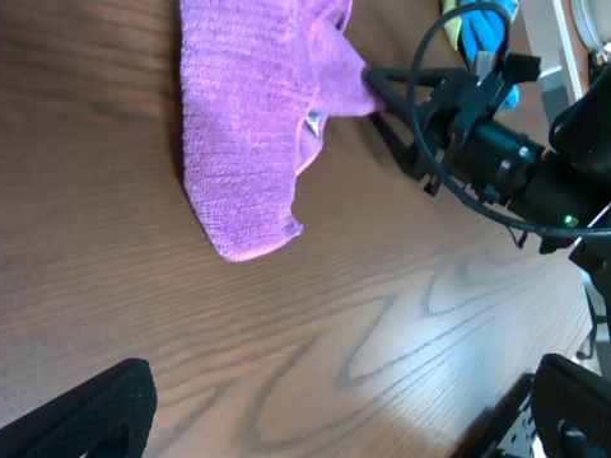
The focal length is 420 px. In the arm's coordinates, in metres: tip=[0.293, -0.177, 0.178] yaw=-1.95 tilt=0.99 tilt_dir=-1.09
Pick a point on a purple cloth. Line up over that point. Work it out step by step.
Purple cloth: pixel (274, 68)
Spot straight below the gripper: (89, 344)
Gap right in the image ≈ 0.078 m
Gap up in the image ≈ 0.185 m
Image right, in the arm's axes = (cos(yaw), sin(yaw)) = (cos(-1.95), sin(-1.95)) = (-0.370, -0.929)
Image up, in the arm's axes = (-sin(yaw), cos(yaw)) = (0.929, -0.370)
Move = gap right × image right + gap up × image up = 0.078 × (-0.370, -0.929) + 0.185 × (0.929, -0.370) = (0.143, -0.141) m
Target = tip + move = (0.293, -0.177) + (0.143, -0.141) = (0.436, -0.318) m
Distance to move = √(0.143² + (-0.141)²) = 0.201 m
Already lined up (within 0.02 m)? 0.201 ≥ 0.02, so no
